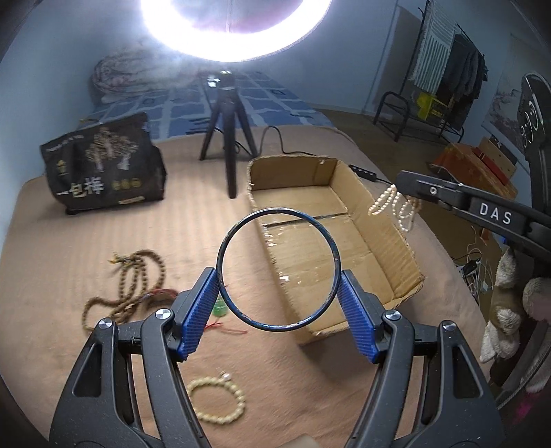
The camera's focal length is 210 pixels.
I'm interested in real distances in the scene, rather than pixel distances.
Q1. Point [383, 63] is how far from point [337, 82]? No need to be exact.
A1. 559 mm.

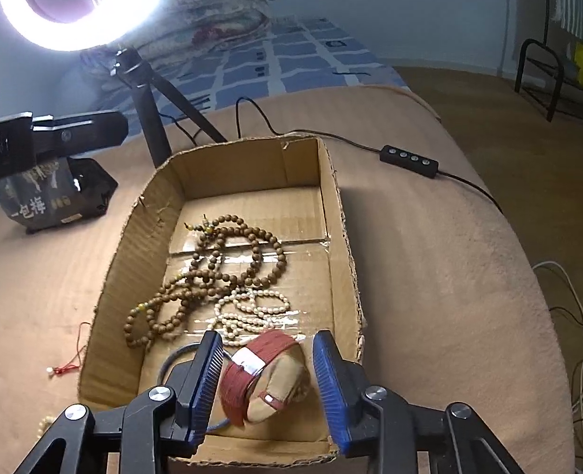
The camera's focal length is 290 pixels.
Q2. Point [212, 287] is how far from point [116, 411]? No need to be exact.
A2. 180 mm.

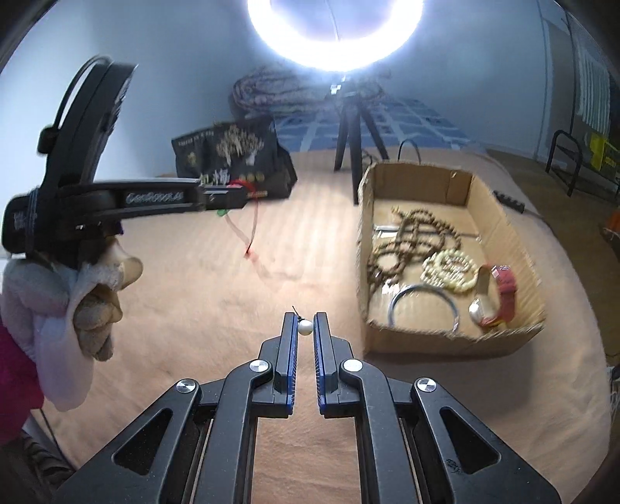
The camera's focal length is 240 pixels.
Q3. Point [369, 61] is how far from point [501, 328]? No need to be exact.
A3. 370 mm.

